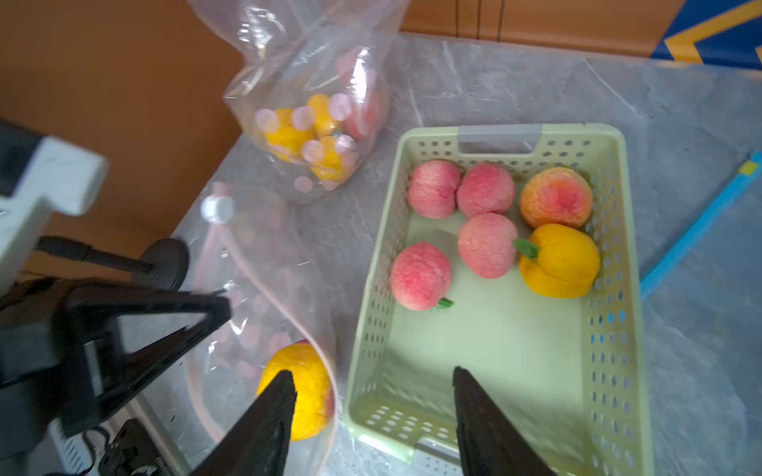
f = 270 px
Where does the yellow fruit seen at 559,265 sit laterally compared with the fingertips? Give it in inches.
Right 6.6 in.

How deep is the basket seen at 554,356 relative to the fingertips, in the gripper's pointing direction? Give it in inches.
4.9 in.

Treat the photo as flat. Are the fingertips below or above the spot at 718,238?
Below.

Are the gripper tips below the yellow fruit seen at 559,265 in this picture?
Yes.

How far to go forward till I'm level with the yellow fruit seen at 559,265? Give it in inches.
5.6 in.

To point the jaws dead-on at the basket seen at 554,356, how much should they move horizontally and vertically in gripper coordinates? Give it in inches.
Right 7.0 in, down 5.2 in.

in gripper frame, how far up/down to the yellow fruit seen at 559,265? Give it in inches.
Down 1.8 in.

